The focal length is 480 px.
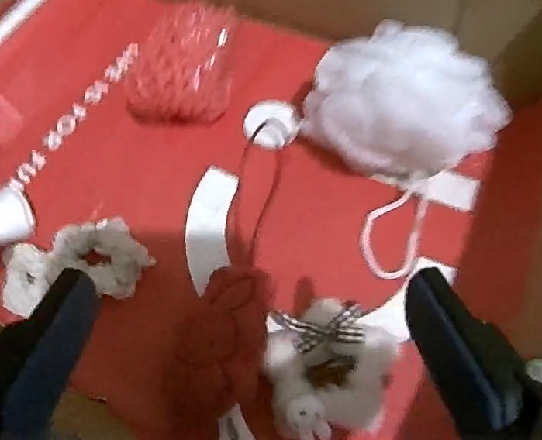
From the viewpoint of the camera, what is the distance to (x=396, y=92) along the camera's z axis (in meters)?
0.194

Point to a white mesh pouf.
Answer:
(403, 100)

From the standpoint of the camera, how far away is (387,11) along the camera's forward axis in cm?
25.2

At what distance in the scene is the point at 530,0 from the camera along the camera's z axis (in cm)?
19.8

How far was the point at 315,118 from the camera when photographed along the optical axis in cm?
23.0

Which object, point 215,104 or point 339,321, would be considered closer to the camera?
point 339,321

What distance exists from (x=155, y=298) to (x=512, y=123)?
223 millimetres

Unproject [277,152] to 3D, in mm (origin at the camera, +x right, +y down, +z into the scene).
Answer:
(4, -37, 259)

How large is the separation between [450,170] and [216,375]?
0.165 metres

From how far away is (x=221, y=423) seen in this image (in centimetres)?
16.9

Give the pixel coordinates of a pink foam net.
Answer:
(182, 73)

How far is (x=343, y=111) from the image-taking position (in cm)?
21.2

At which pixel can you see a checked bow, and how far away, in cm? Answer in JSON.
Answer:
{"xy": [325, 331], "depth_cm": 19.8}

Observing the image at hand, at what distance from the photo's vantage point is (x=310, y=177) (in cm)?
25.1

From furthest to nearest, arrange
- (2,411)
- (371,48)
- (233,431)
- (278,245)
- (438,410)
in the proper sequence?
(278,245) > (371,48) > (438,410) > (233,431) > (2,411)

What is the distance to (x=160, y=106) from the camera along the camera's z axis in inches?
9.46

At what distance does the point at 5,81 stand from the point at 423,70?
260 millimetres

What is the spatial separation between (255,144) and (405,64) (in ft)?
0.323

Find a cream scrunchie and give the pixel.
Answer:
(77, 259)

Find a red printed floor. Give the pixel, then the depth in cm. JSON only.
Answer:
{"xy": [124, 170], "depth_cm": 25.6}

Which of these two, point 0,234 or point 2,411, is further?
point 0,234

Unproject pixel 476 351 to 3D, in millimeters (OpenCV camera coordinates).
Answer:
(40, 27, 85)
